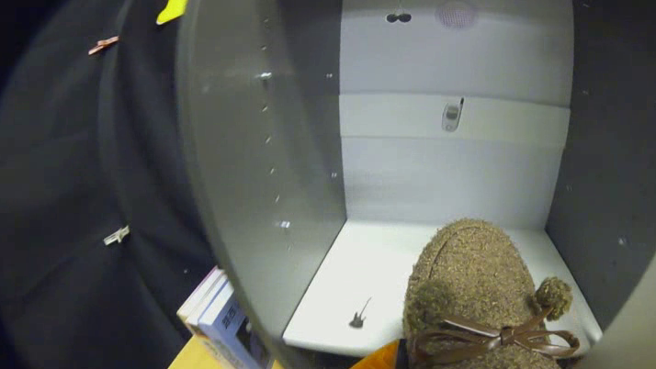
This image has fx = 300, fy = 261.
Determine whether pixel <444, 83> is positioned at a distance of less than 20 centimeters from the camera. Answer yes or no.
no
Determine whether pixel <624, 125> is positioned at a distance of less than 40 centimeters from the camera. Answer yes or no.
yes
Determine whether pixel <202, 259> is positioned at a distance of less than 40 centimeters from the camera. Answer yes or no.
no
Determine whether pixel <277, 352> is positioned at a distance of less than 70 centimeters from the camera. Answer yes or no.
yes
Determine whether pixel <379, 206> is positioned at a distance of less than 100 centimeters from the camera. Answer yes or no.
yes
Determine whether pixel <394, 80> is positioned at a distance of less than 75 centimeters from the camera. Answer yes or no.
yes
